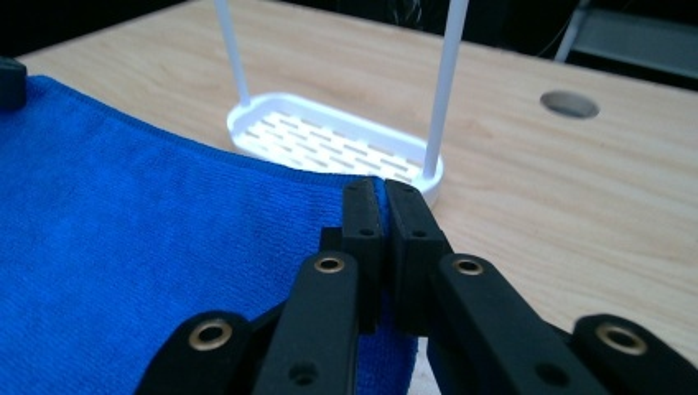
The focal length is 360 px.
Is the surface at (590,272) further back in the scene than the surface at (249,196)? Return a boolean.
Answer: True
Give me the range from the camera to the surface at (595,193). (Unit: millimetres)
Answer: 243 mm.
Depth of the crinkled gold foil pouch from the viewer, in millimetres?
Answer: Can't see any crinkled gold foil pouch.
Locate the rack with one point.
Answer: (330,140)
